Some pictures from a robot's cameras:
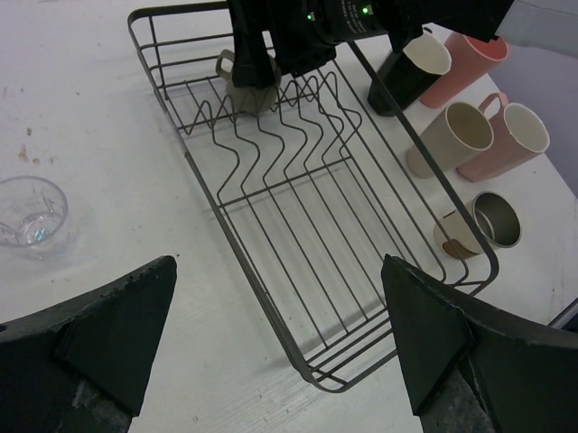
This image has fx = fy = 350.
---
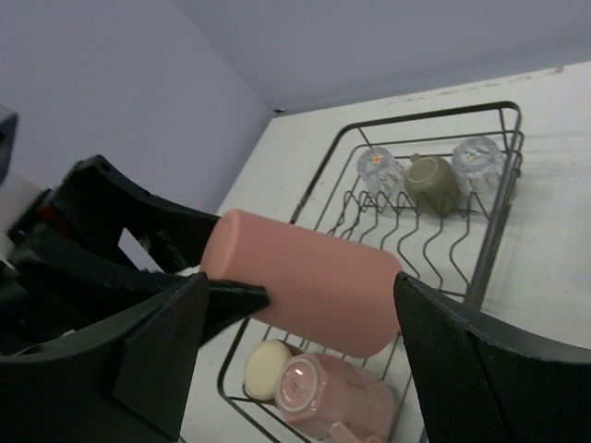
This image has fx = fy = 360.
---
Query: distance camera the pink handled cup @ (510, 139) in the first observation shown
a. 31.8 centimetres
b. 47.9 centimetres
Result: b.
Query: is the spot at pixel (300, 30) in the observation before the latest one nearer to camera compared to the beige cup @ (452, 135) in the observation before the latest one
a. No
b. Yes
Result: b.
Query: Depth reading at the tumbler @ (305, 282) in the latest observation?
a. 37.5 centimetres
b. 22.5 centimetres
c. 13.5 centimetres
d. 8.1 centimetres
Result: b.
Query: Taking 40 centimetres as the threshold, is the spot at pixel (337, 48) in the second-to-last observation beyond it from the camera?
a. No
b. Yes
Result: b.
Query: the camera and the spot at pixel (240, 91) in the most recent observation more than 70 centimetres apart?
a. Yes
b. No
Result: a.
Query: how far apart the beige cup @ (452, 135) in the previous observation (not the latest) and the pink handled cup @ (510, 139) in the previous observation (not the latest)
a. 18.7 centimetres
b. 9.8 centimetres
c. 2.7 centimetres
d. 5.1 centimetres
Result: b.
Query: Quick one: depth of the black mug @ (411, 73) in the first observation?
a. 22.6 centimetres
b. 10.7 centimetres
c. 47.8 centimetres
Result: c.
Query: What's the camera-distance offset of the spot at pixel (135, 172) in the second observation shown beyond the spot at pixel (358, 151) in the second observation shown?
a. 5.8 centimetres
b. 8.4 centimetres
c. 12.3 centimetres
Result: c.
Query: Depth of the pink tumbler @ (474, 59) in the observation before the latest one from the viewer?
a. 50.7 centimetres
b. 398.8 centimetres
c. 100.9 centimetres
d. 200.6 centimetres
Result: a.
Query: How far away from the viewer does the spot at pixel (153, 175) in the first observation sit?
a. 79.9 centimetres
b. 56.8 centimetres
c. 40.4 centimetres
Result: c.
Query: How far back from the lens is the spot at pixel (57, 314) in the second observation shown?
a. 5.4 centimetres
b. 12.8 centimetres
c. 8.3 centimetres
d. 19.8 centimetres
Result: d.
